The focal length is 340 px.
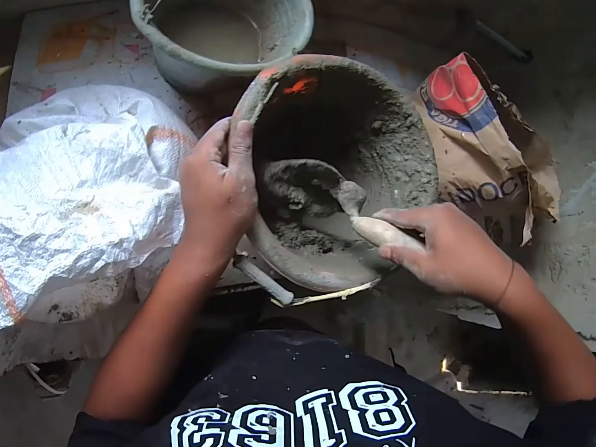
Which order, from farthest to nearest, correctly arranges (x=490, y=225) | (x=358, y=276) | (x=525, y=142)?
(x=490, y=225) > (x=525, y=142) > (x=358, y=276)

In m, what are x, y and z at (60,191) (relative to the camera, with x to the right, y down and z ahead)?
(-0.233, -0.039, 0.276)

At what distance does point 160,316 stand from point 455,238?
27.9cm

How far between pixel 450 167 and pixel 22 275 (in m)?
0.617

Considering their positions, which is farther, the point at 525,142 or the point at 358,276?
the point at 525,142

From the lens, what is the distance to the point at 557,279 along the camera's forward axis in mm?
709

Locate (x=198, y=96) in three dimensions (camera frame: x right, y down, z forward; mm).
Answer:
(-149, -200, 484)

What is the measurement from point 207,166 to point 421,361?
1891mm

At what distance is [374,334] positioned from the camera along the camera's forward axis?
1.610 m

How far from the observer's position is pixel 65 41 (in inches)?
16.10

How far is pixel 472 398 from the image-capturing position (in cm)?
164.1

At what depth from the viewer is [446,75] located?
523 mm

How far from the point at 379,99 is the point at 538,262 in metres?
0.689

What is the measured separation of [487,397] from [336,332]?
44.09 inches

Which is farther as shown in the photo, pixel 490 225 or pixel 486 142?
pixel 490 225

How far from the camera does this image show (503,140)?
45.4 cm

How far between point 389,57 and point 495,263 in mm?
579

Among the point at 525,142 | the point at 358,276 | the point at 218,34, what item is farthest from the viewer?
the point at 525,142

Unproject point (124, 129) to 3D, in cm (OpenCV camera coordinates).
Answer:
(-18.9, -11.0, 33.1)

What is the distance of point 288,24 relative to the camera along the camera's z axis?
436mm

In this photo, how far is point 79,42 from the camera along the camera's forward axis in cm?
41.9

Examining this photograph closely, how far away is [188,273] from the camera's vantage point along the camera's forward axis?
0.978 ft
